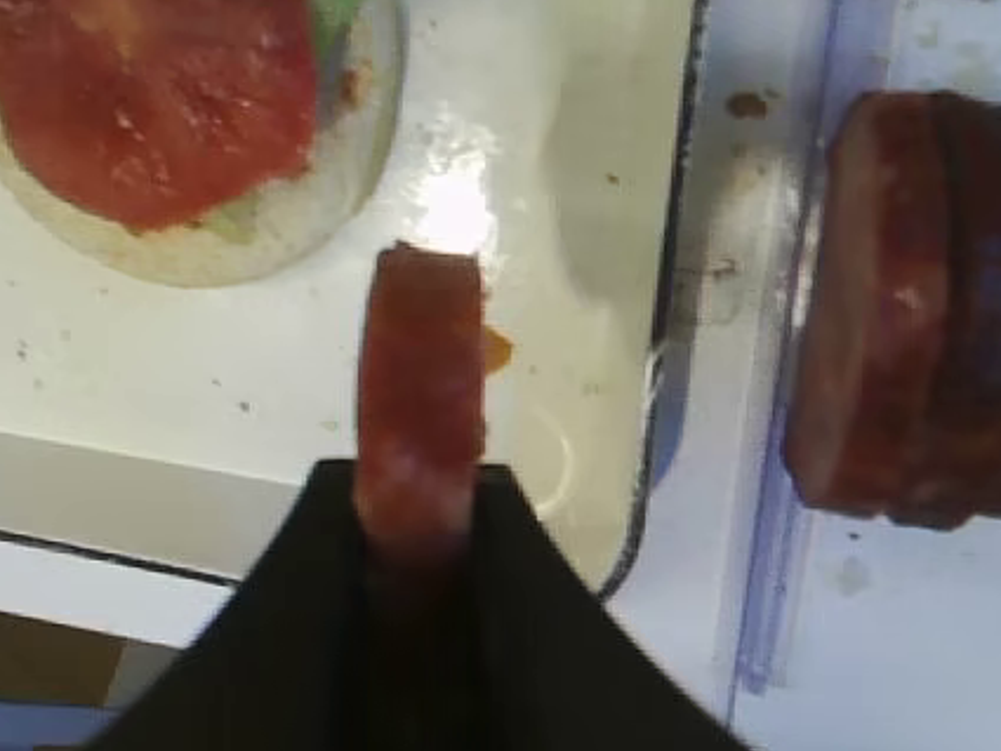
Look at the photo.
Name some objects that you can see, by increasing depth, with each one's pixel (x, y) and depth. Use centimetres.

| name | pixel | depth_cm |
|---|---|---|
| red tomato slice | [422, 351] | 9.7 |
| brown meat chunk | [870, 354] | 14.8 |

